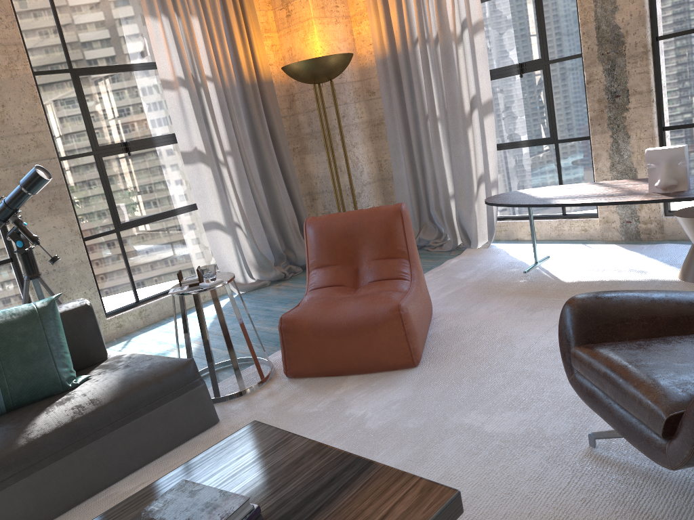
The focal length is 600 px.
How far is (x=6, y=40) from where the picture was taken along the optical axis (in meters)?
4.16

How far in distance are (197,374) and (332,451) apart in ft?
3.94

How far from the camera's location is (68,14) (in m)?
4.52

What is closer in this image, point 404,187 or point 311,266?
point 311,266

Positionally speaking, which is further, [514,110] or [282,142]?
[282,142]

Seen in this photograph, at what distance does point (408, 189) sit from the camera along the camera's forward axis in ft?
18.6

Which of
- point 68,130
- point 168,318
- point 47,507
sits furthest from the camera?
point 168,318

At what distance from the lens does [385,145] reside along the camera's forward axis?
601cm

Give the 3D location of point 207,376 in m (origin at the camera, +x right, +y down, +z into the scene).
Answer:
(-0.84, 0.70, 3.59)

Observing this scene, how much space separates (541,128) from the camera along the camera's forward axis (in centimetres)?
494

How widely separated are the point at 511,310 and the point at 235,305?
165cm

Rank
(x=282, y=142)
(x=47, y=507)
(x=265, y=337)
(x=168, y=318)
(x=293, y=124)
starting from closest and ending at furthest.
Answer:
(x=47, y=507) → (x=265, y=337) → (x=168, y=318) → (x=282, y=142) → (x=293, y=124)

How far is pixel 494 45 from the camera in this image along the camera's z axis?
5000 millimetres

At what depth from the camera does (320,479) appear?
177 cm

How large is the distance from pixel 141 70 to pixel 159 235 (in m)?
1.37

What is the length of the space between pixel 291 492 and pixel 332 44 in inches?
188

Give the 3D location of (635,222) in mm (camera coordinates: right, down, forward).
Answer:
(2188, -285, 4560)

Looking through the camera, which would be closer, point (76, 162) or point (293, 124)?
point (76, 162)

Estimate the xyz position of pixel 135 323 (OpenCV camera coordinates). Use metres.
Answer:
(-1.72, 0.51, 4.87)

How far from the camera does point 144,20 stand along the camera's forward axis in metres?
4.95

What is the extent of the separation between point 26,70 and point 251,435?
11.5 ft

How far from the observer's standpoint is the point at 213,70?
515 centimetres

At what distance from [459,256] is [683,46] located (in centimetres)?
221
